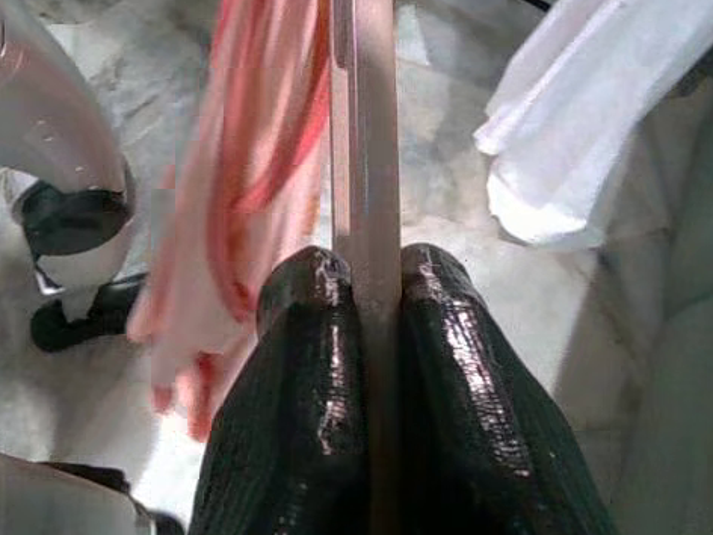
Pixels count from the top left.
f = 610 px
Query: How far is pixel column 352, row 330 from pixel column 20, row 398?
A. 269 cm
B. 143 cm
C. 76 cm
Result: C.
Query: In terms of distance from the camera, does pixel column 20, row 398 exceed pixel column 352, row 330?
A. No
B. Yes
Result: B.
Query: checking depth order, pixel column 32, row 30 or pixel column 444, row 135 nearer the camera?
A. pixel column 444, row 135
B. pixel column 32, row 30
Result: B.
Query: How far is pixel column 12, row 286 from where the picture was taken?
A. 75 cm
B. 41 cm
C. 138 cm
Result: A.
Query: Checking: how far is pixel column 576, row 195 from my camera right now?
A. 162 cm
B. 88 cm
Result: B.
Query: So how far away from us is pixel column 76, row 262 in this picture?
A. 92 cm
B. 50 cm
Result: B.
